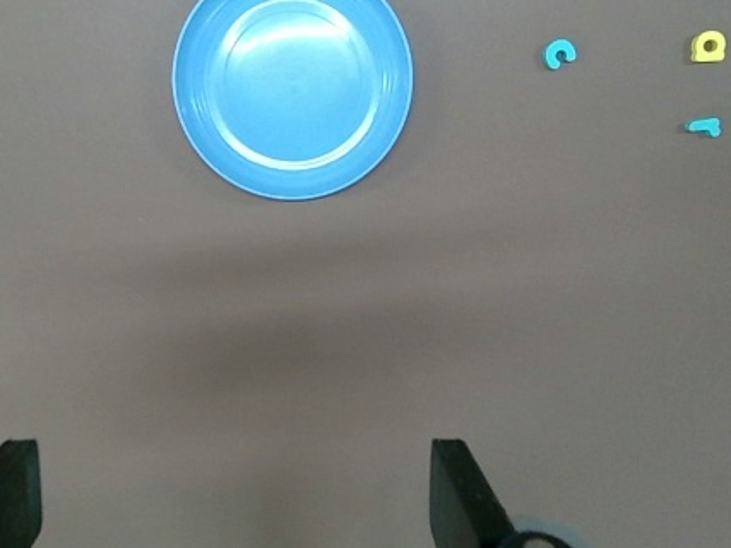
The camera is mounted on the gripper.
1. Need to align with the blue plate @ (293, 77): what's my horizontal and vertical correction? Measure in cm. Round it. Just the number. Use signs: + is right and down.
[2, -13]
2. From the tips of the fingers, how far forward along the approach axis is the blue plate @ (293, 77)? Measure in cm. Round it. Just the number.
41
